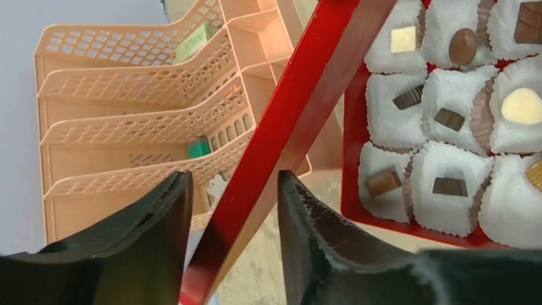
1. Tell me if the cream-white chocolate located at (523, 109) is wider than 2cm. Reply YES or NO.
YES
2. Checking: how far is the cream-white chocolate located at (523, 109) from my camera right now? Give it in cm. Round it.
32cm
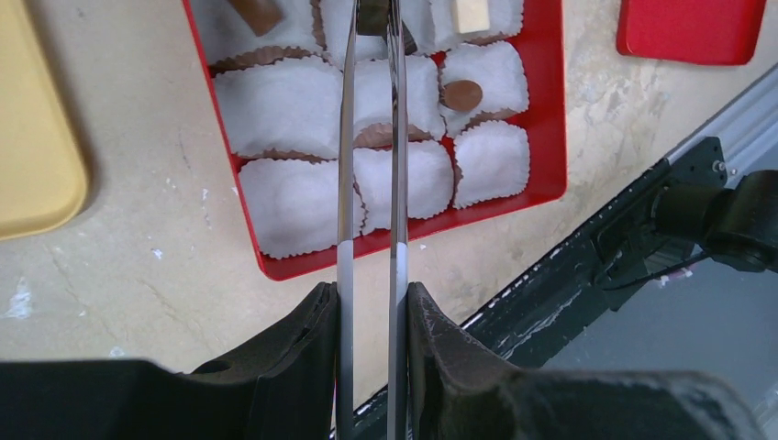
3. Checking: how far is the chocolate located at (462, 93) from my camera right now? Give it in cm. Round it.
32cm
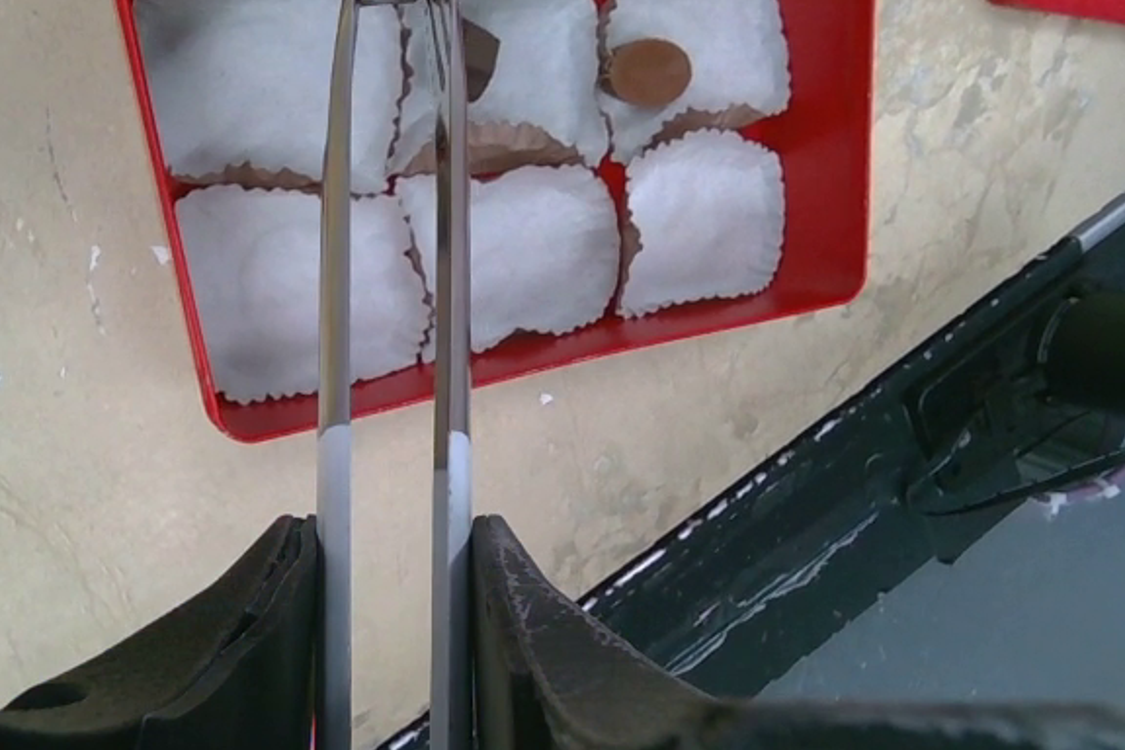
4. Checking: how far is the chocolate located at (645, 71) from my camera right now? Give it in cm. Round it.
31cm
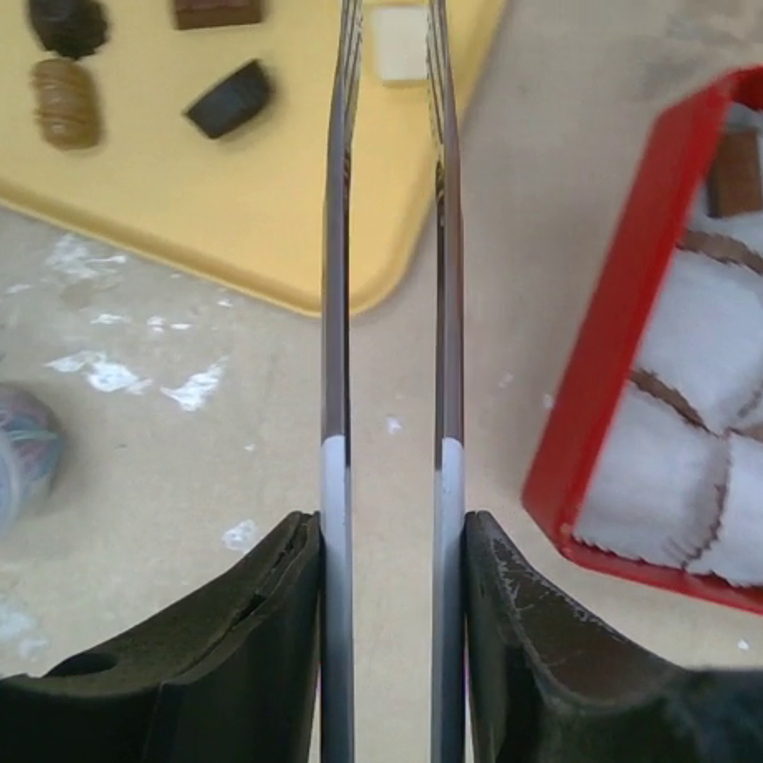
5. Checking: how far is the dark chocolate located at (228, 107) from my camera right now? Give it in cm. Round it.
27cm
